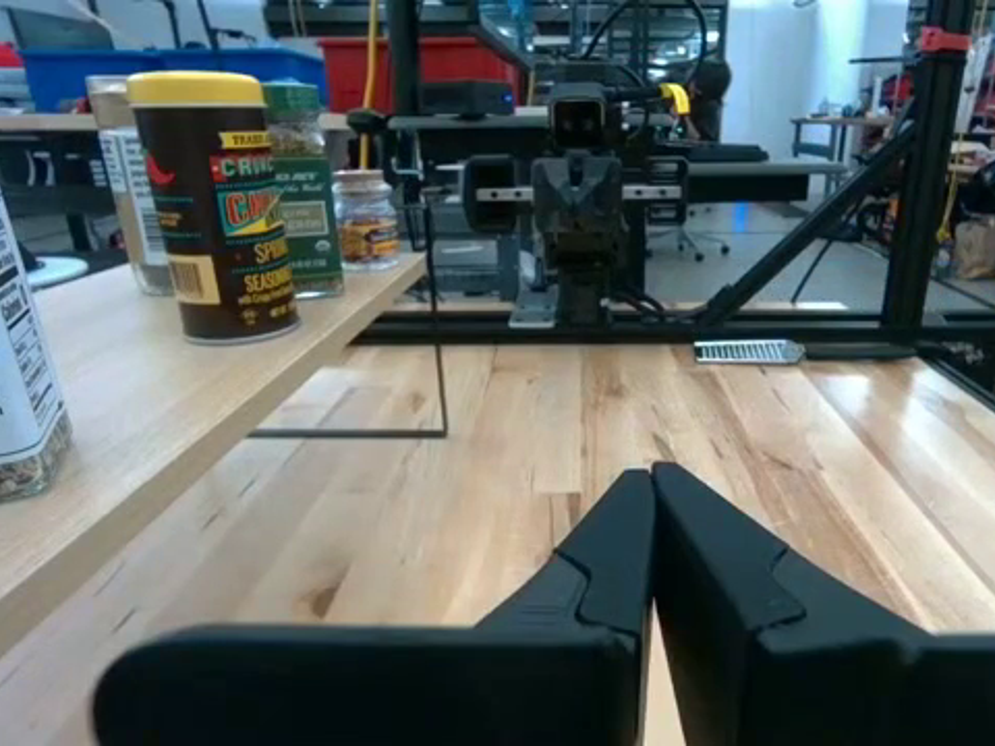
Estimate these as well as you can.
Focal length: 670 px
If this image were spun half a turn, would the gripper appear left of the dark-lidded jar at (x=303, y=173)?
yes
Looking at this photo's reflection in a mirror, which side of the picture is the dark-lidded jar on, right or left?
right
